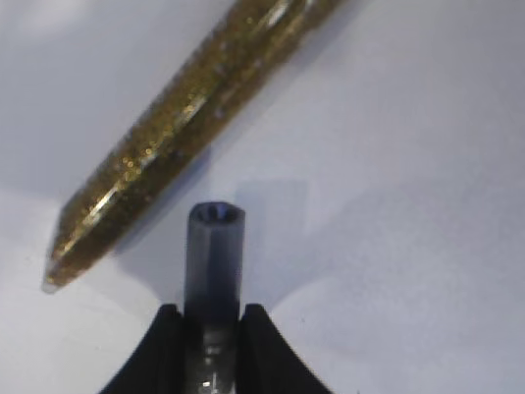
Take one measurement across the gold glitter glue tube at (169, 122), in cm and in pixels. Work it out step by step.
True size ≈ 1.3 cm
Endpoints: (150, 104), (200, 151)
Size in the image = √((200 − 150)² + (151 − 104)²) = 69 px
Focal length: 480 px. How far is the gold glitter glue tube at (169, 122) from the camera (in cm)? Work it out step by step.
Distance = focal length × true size / size in the image = 480 × 1.3 / 69 = 9.0 cm
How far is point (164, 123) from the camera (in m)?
0.090
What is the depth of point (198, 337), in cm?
10.7
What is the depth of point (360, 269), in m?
0.122
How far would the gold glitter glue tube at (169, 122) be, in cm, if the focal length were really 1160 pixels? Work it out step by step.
Distance = focal length × true size / size in the image = 1160 × 1.3 / 69 = 21.9 cm
